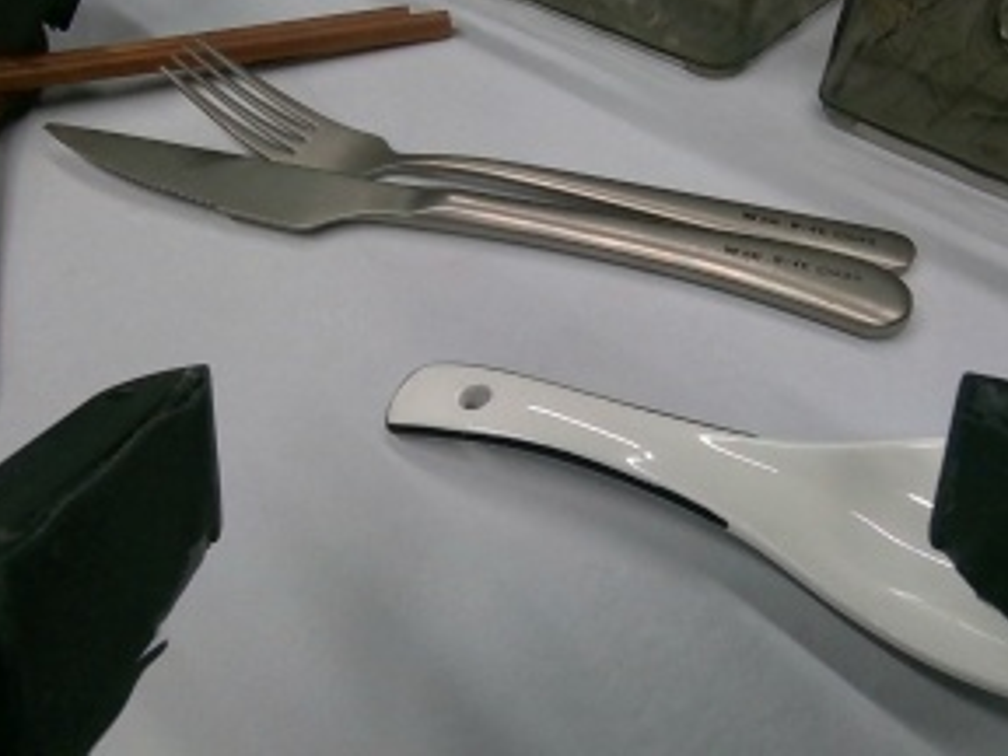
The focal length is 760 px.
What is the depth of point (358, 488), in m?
0.143
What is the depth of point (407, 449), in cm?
14.8
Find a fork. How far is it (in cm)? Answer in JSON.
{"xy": [271, 124], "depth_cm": 21.7}
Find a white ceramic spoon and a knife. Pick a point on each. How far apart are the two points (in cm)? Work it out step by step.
White ceramic spoon: pixel (824, 502), depth ≈ 13.1 cm
Knife: pixel (827, 288), depth ≈ 16.1 cm
Offset across the image ≈ 4.1 cm
Depth offset = 16.1 - 13.1 = 3.0 cm
Straight-line distance = sqrt(offset across the image^2 + depth offset^2) = sqrt(4.1^2 + 3.0^2) = 5.1 cm
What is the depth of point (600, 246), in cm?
17.5
